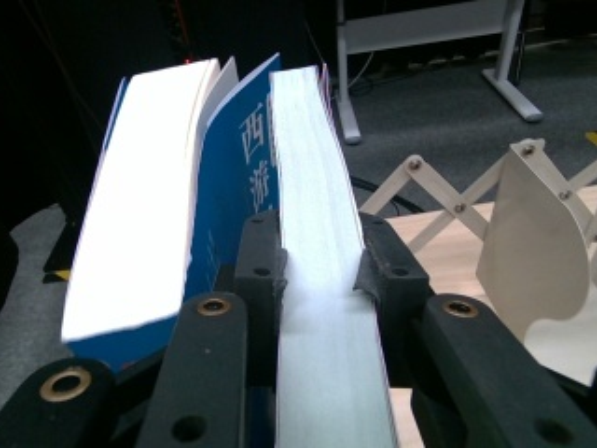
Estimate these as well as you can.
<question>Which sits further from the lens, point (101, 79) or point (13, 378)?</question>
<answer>Point (101, 79).</answer>
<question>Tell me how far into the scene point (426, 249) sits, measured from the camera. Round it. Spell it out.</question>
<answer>Forty-two centimetres.</answer>
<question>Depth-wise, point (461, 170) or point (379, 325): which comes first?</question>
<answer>Point (379, 325).</answer>
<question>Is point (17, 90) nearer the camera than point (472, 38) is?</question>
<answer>Yes.</answer>
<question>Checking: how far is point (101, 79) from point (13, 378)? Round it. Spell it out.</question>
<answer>Ninety-nine centimetres.</answer>
